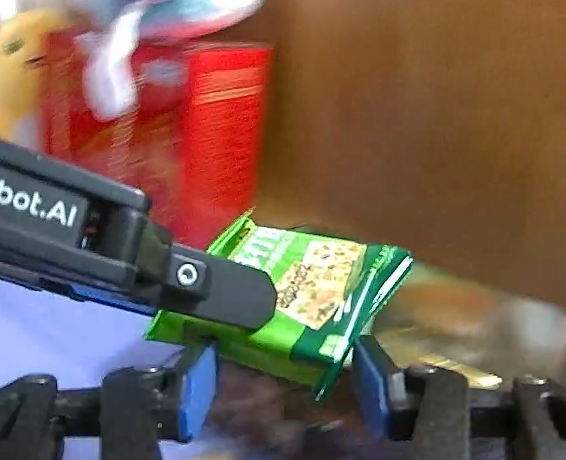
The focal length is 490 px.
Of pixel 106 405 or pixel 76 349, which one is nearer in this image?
pixel 106 405

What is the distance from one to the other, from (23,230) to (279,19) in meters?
0.41

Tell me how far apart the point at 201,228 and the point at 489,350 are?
0.26 meters

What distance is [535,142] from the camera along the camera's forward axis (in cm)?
35.2

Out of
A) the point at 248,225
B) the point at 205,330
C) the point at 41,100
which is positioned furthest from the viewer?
the point at 41,100

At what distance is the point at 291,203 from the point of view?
49.3 cm

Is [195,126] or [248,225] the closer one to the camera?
[248,225]

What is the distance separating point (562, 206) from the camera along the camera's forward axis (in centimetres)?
35.6

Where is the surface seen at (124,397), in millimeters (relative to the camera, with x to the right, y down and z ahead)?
(-28, 30, 82)

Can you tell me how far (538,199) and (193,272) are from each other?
33.5 cm

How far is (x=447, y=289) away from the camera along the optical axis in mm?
310

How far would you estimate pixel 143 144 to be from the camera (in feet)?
1.31

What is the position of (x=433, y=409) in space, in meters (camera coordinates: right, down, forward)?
(0.026, 0.031, 0.080)

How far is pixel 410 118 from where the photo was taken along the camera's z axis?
40.4 centimetres

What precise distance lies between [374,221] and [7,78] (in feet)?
1.38

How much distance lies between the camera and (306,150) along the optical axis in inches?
18.48

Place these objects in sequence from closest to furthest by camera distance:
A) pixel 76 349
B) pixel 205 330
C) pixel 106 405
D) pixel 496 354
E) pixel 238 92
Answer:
pixel 106 405, pixel 205 330, pixel 496 354, pixel 76 349, pixel 238 92

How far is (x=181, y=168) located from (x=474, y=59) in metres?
0.25

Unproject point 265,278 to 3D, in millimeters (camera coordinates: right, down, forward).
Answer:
(-5, 14, 145)

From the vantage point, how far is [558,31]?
0.31m

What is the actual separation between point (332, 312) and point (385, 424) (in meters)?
0.05

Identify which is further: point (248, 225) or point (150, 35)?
point (150, 35)

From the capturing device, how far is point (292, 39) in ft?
1.44
